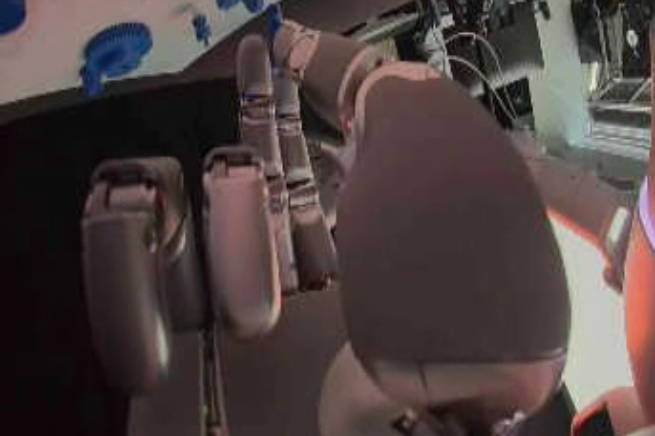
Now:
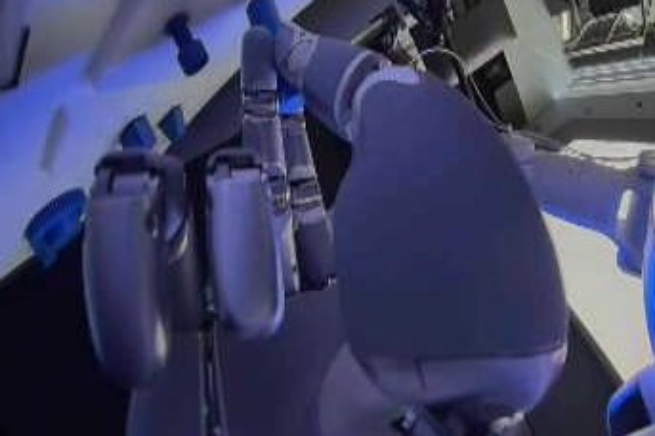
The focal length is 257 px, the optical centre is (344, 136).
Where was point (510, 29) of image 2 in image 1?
[539, 59]
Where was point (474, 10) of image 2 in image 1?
[508, 29]
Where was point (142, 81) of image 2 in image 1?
out of view
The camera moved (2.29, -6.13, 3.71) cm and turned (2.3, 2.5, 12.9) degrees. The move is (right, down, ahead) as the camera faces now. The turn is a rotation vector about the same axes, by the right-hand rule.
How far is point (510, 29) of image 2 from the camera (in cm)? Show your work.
Same point in image 1: (539, 59)
Lens distortion: too large to triangulate
Estimated depth ≈ 124.3 cm
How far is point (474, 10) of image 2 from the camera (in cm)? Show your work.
Same point in image 1: (508, 29)
Lens distortion: too large to triangulate
Estimated depth ≈ 131.0 cm
